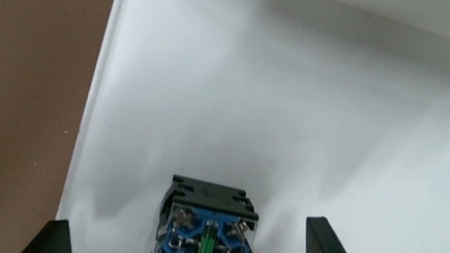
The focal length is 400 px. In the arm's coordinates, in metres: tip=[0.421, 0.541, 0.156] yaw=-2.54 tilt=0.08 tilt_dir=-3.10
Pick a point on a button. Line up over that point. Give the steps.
Button: at (201, 245)
Spot straight below the gripper: (188, 225)
Error right in the image ≈ 0.004 m
Error up in the image ≈ -0.001 m
Image right, in the arm's axes = (cos(yaw), sin(yaw)) = (cos(-2.54), sin(-2.54)) = (-0.824, -0.566)
Image up, in the arm's axes = (-sin(yaw), cos(yaw)) = (0.566, -0.824)
Move = error right · image right + error up · image up = 0.004 · (-0.824, -0.566) + (-0.001) · (0.566, -0.824) = (-0.004, -0.001) m
Target = tip + move = (0.421, 0.541) + (-0.004, -0.001) = (0.417, 0.540) m
Length of the move = √((-0.004)² + (-0.001)²) = 0.004 m
Lined up before the move (within 0.02 m)? 0.004 < 0.02, so yes
